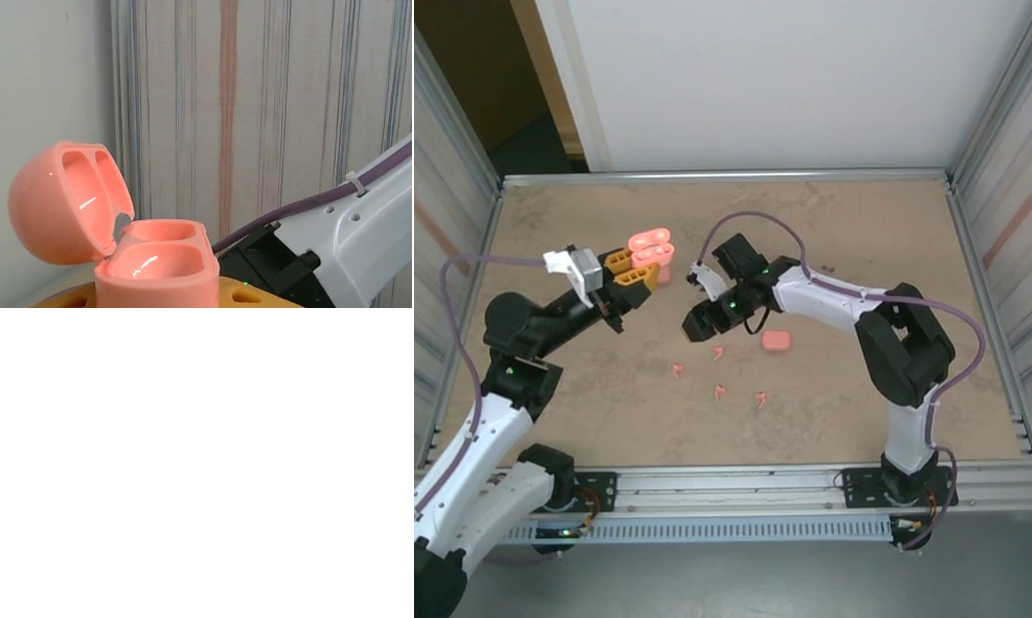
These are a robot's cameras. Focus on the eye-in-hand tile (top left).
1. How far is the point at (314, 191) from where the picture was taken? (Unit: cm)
Approx. 82 cm.
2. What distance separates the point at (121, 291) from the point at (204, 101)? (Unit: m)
Approx. 0.83 m.
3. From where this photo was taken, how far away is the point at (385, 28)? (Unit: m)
Approx. 0.72 m.
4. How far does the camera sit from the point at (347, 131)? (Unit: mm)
Approx. 772 mm.
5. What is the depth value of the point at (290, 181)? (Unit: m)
Approx. 0.83 m.
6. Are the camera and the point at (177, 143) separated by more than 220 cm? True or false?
False.
